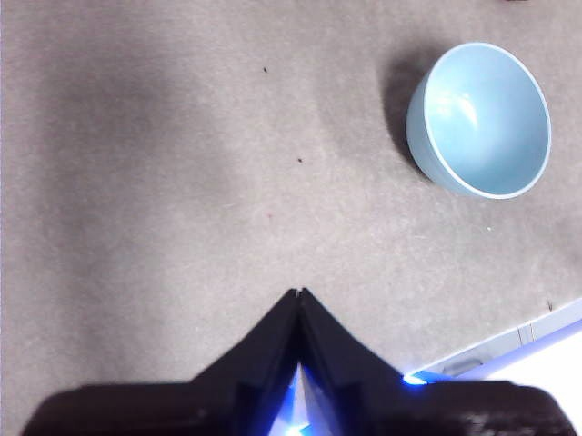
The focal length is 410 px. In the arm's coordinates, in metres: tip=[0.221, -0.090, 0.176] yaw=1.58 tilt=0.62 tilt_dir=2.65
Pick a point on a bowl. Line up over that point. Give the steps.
Bowl: at (479, 120)
Spot straight below the gripper: (219, 303)
Offset right in the image ≈ 0.218 m
Offset up in the image ≈ 0.153 m
Image right, in the arm's axes = (cos(yaw), sin(yaw)) = (cos(1.58), sin(1.58)) = (-0.009, 1.000)
Image up, in the arm's axes = (-sin(yaw), cos(yaw)) = (-1.000, -0.009)
Move = offset right × image right + offset up × image up = 0.218 × (-0.009, 1.000) + 0.153 × (-1.000, -0.009) = (-0.155, 0.217) m
Target = tip + move = (0.221, -0.090) + (-0.155, 0.217) = (0.066, 0.127) m
Distance to move = √((-0.155)² + 0.217²) = 0.267 m
Lined up already (within 0.02 m)? 0.267 ≥ 0.02, so no
